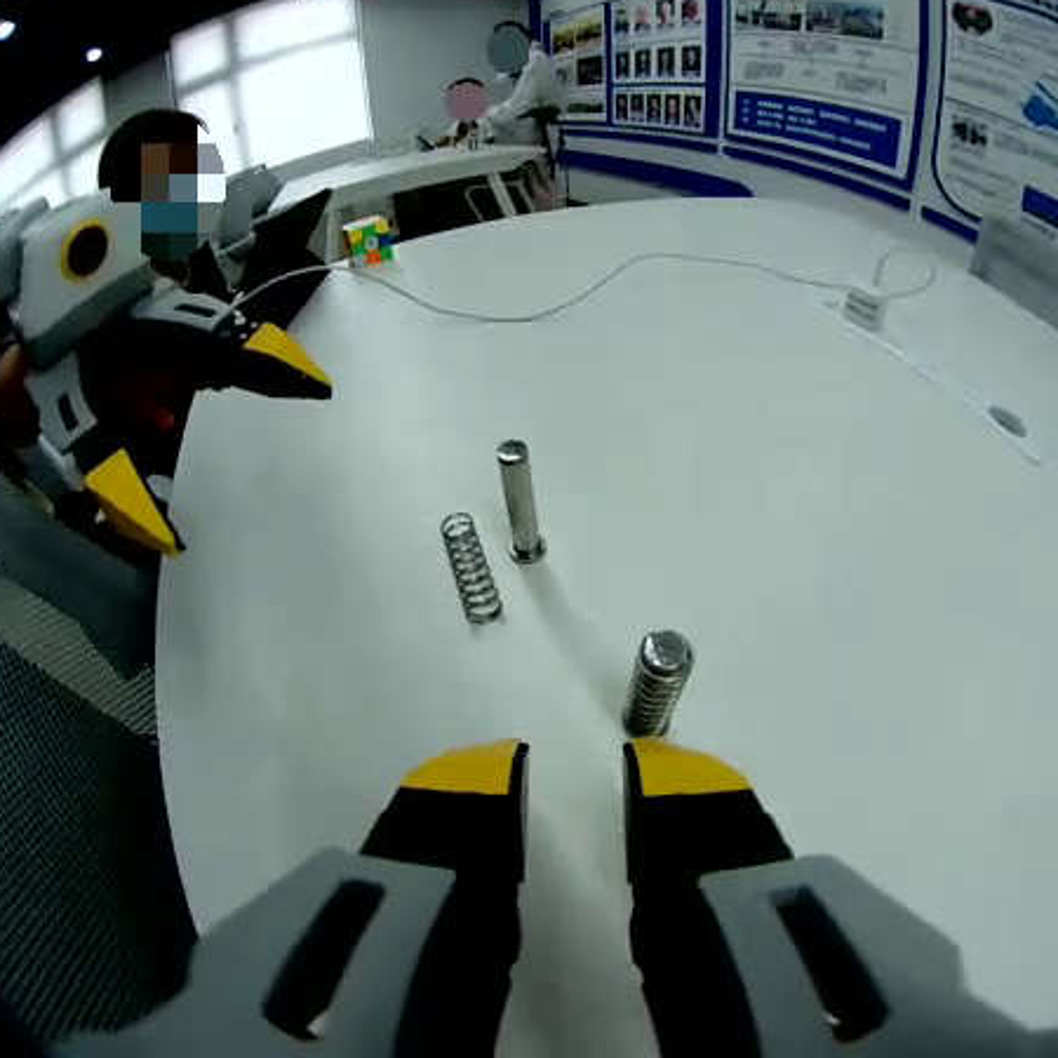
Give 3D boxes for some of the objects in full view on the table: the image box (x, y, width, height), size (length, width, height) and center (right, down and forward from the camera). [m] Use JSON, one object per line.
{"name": "metal bolt with spring", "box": [623, 630, 71, 106], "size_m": [0.014, 0.011, 0.059], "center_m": [0.036, 0.051, 0.142]}
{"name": "metal spring", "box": [623, 672, 61, 64], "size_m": [0.015, 0.006, 0.045], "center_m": [0.036, 0.058, 0.145]}
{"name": "silver metal pin", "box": [496, 440, 49, 124], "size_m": [0.013, 0.008, 0.059], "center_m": [-0.003, -0.007, 0.198]}

